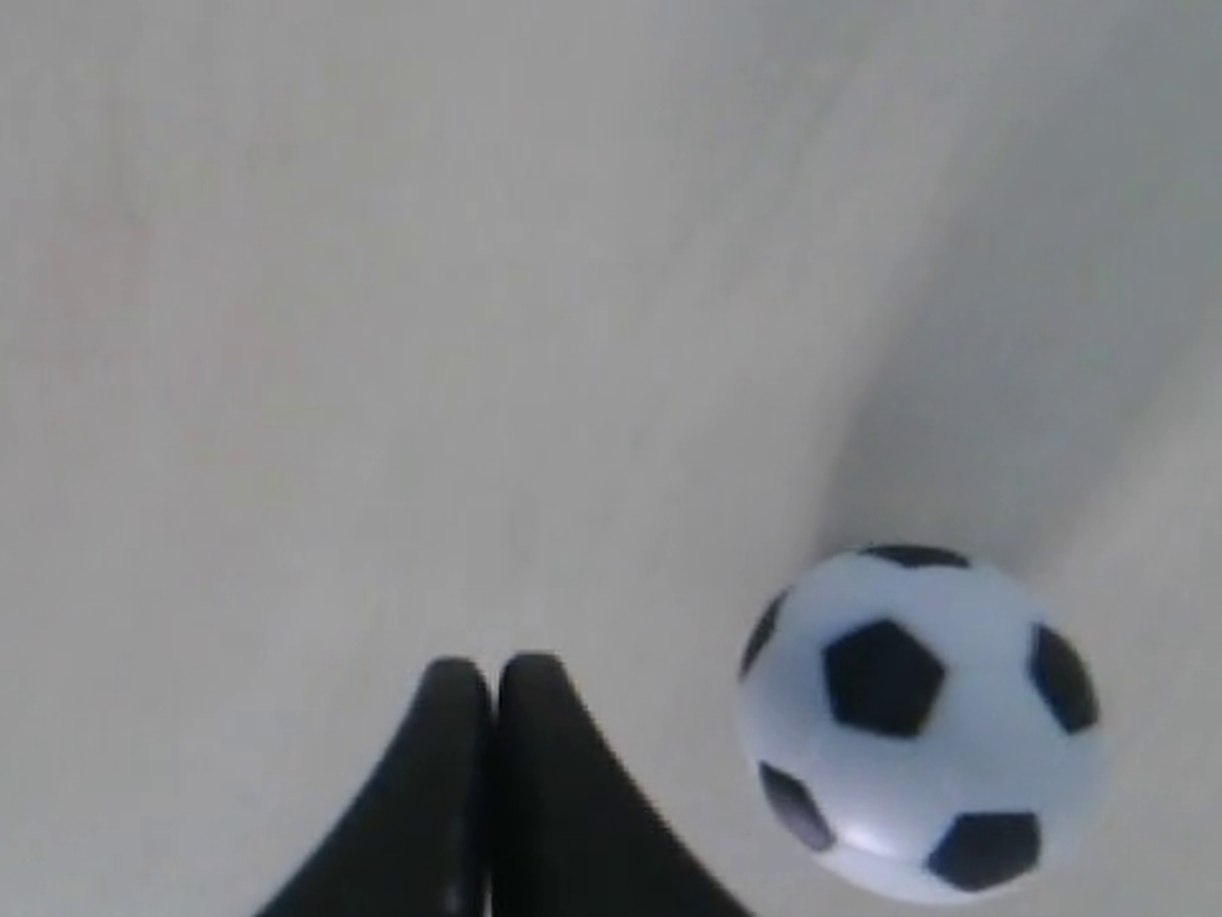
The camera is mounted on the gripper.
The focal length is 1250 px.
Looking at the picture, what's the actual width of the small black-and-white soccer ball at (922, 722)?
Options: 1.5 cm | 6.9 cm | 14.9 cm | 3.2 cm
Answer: 3.2 cm
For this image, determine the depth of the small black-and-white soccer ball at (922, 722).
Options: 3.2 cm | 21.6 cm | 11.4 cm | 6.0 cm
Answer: 11.4 cm
